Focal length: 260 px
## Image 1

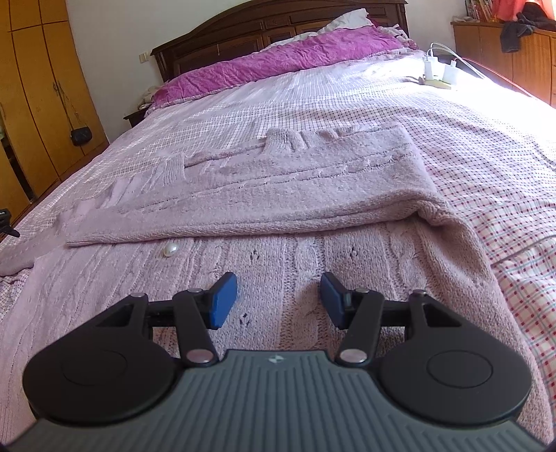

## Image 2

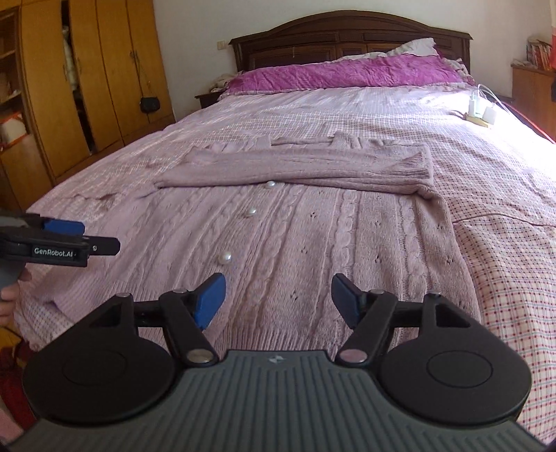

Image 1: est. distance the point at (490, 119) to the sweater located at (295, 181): 0.36 m
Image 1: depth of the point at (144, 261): 0.20 m
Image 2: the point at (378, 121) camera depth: 0.59 m
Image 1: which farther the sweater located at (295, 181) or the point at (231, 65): the point at (231, 65)
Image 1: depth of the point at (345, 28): 1.44 m
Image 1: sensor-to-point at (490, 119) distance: 0.30 m
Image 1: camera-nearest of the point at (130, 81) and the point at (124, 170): the point at (124, 170)
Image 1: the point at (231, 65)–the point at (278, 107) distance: 1.09 m
